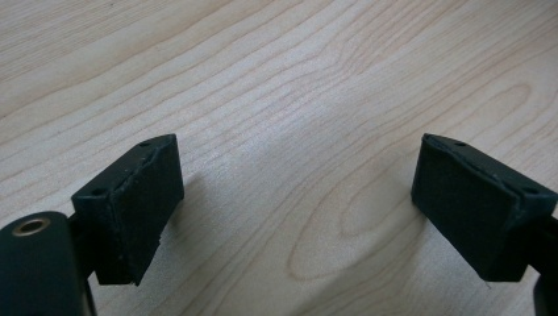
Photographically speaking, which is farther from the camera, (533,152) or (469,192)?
(533,152)

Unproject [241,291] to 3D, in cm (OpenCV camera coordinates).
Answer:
(-1.2, 4.1, 8.8)

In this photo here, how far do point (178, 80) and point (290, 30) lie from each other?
5.6cm

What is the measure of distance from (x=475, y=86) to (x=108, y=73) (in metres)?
0.156

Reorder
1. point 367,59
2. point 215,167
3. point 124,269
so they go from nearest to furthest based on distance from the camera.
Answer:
point 124,269
point 215,167
point 367,59

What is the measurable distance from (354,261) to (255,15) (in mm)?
116

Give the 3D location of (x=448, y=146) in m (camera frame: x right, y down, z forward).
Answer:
(0.046, -0.003, 0.078)

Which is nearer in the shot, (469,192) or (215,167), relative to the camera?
(469,192)

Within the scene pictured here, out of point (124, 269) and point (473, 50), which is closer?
point (124, 269)

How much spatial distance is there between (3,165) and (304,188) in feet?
0.360

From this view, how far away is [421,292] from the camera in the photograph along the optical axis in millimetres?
89

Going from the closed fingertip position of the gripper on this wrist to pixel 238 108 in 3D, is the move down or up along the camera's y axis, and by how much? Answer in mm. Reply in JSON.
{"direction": "up", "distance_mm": 27}

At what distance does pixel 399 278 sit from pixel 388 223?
18 millimetres

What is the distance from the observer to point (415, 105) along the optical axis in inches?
4.58

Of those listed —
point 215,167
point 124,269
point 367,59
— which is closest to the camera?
point 124,269

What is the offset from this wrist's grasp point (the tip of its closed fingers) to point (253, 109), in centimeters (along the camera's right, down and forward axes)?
(-2.0, -2.7, 0.1)

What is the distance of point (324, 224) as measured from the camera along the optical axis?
0.317 feet

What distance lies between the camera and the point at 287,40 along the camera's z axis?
130 mm

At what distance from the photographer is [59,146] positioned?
10.6 centimetres

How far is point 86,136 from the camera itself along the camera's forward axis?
0.108 metres

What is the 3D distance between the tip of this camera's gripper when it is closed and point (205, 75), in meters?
0.059

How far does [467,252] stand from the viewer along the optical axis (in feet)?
0.231

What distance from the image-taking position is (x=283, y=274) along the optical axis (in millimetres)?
90

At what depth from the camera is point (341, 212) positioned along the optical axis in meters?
0.098

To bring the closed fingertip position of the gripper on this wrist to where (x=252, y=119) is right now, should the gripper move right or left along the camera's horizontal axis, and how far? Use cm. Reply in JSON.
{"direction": "left", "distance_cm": 2.0}

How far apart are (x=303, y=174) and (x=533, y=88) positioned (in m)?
0.107

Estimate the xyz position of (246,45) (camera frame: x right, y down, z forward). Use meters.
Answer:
(-0.015, -0.051, 0.128)
